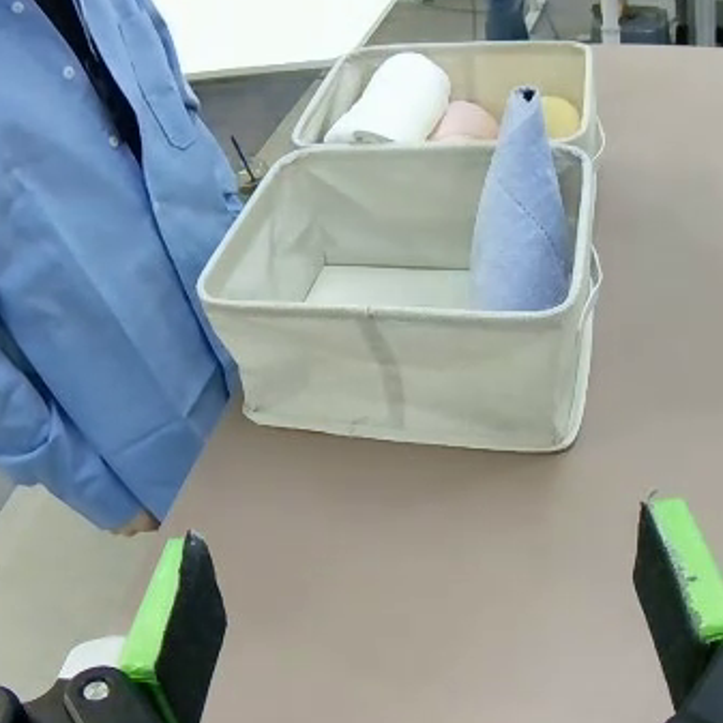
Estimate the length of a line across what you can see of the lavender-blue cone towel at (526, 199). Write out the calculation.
Physical size: about 6.4 cm
Opposite edges: (481, 199), (563, 199)
Size in pixels = 563 - 481 = 82 px
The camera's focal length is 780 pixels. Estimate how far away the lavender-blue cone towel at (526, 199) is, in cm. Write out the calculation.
Depth = focal length * physical size / size in pixels = 780 * 6.4 / 82 = 60.9 cm
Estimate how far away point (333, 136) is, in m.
0.710
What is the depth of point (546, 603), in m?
0.477
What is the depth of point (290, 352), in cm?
57.6
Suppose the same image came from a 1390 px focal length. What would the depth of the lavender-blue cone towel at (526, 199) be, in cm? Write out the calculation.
Depth = focal length * physical size / size in pixels = 1390 * 6.4 / 82 = 108.5 cm
